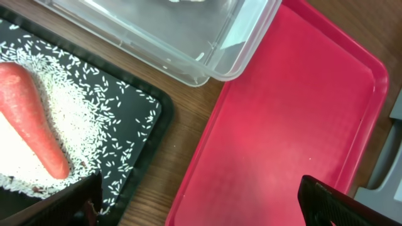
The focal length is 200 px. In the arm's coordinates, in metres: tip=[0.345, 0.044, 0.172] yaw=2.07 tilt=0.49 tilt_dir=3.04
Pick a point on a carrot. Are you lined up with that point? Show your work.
Carrot: at (31, 119)
Where the gripper would land: (161, 131)
Gap right in the image: about -0.133 m
Gap up in the image: about 0.020 m
Image right, in the arm's axes = (cos(yaw), sin(yaw)) = (cos(2.07), sin(2.07)) = (-0.479, 0.878)
Image up, in the arm's axes = (-sin(yaw), cos(yaw)) = (-0.878, -0.479)
Move = gap right * image right + gap up * image up = -0.133 * (-0.479, 0.878) + 0.020 * (-0.878, -0.479) = (0.046, -0.126) m
Target = tip + move = (0.345, 0.044) + (0.046, -0.126) = (0.391, -0.082) m
Distance to move = sqrt(0.046^2 + (-0.126)^2) = 0.134 m
Lined up (within 0.02 m)? 0.134 >= 0.02, so no
